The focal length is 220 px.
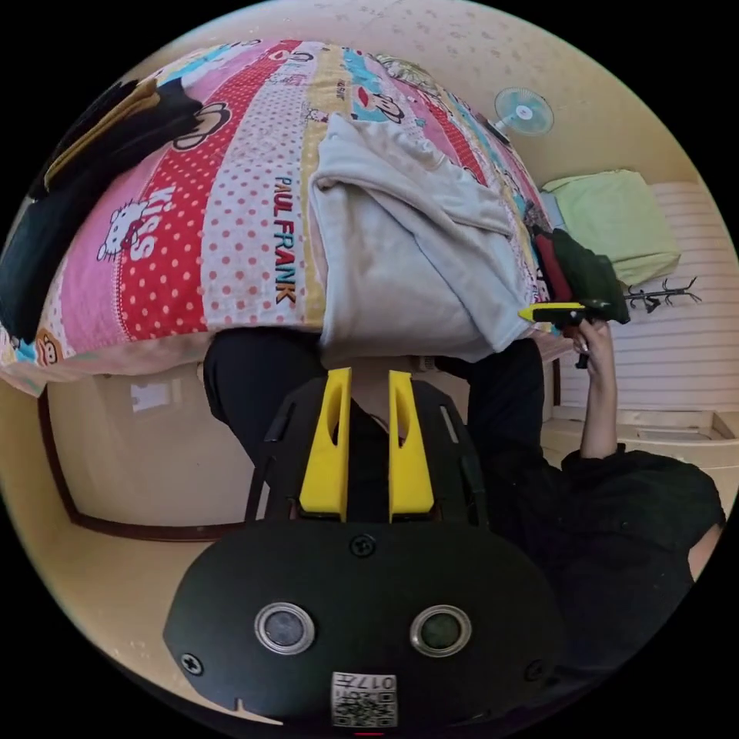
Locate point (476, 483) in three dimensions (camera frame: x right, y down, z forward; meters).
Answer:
(0.036, 0.037, 0.067)

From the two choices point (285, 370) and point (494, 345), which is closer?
point (285, 370)

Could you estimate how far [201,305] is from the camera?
0.541ft

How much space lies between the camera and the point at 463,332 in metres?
0.36

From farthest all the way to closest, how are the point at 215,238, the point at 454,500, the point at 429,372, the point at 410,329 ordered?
the point at 429,372, the point at 410,329, the point at 215,238, the point at 454,500

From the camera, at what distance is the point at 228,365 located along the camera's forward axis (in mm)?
198

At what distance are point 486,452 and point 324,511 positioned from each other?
42.7 centimetres

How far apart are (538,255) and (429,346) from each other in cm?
56.4

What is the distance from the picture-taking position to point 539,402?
433mm

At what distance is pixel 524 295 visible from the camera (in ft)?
1.36

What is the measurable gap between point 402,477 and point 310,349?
21.8 cm

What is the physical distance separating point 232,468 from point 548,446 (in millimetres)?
1686

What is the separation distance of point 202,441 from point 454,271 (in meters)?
0.93

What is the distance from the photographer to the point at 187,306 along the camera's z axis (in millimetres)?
158

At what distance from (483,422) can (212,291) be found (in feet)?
1.73

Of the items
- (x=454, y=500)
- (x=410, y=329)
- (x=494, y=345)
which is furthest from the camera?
(x=494, y=345)

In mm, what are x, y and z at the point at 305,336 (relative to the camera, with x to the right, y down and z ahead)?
(-83, -52, 254)

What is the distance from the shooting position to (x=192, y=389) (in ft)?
2.09

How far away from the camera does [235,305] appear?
0.591ft

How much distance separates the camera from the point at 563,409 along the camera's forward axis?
1.69 metres

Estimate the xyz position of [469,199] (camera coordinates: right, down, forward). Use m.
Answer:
(0.186, -0.349, 0.316)

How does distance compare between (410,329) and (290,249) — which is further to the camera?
(410,329)

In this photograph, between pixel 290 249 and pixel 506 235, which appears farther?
pixel 506 235
